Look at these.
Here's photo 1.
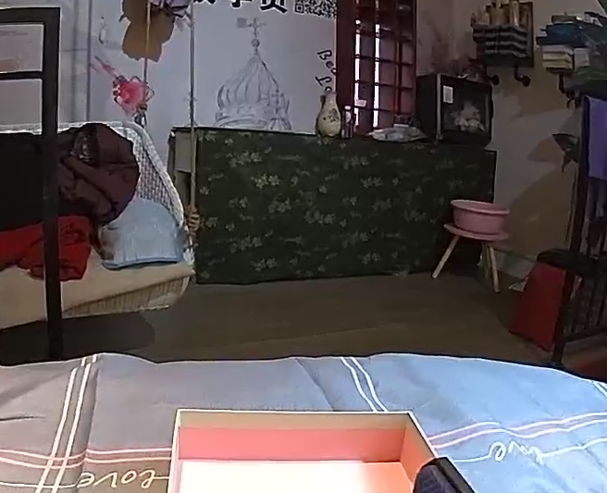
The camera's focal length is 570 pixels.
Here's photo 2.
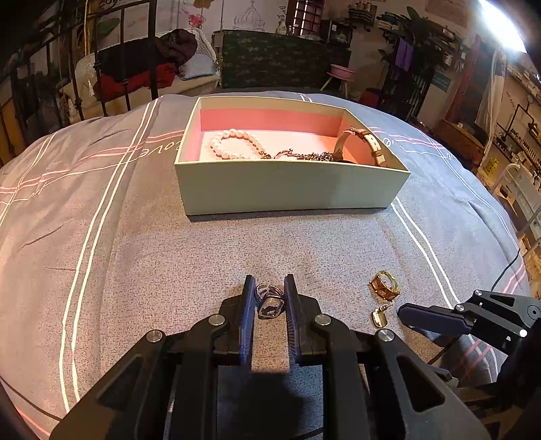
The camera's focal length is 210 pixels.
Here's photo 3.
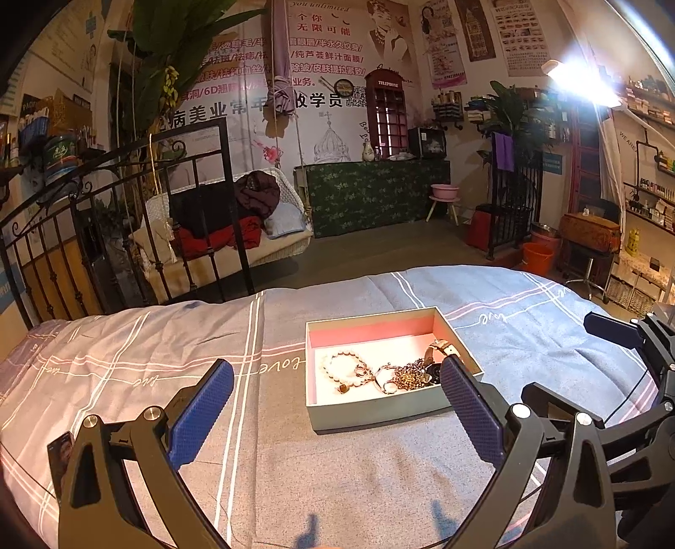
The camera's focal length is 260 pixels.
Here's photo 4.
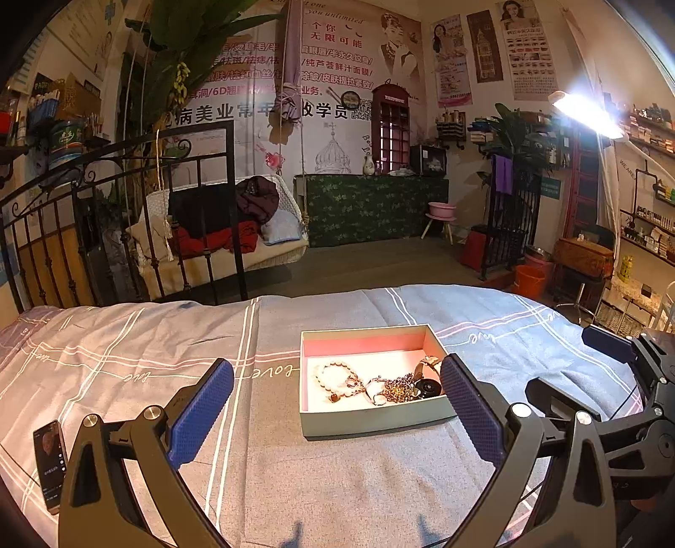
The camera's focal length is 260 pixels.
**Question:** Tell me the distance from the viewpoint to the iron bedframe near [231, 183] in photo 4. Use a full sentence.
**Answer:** Seen from the camera, the iron bedframe near [231, 183] in photo 4 lies at a depth of 0.85 meters.

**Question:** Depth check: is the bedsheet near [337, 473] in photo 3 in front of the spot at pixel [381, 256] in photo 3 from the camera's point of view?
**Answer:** Yes

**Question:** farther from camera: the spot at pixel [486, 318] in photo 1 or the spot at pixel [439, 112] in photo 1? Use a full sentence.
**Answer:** Between the spot at pixel [486, 318] in photo 1 and the spot at pixel [439, 112] in photo 1, the more distant from the lens is the spot at pixel [439, 112] in photo 1.

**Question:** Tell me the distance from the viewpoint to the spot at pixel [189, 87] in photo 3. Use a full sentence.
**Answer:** Seen from the camera, the spot at pixel [189, 87] in photo 3 lies at a depth of 1.72 meters.

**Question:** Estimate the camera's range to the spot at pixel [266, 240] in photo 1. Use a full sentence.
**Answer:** Along the camera's viewing axis, the spot at pixel [266, 240] in photo 1 is 2.79 meters out.

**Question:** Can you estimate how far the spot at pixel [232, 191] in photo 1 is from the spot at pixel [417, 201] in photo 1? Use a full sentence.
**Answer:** The spot at pixel [417, 201] in photo 1 and the spot at pixel [232, 191] in photo 1 are 1.10 meters apart.

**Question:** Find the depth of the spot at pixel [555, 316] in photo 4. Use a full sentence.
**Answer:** The depth of the spot at pixel [555, 316] in photo 4 is 0.44 meters.

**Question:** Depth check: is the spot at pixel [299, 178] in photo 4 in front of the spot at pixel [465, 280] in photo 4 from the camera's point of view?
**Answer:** No

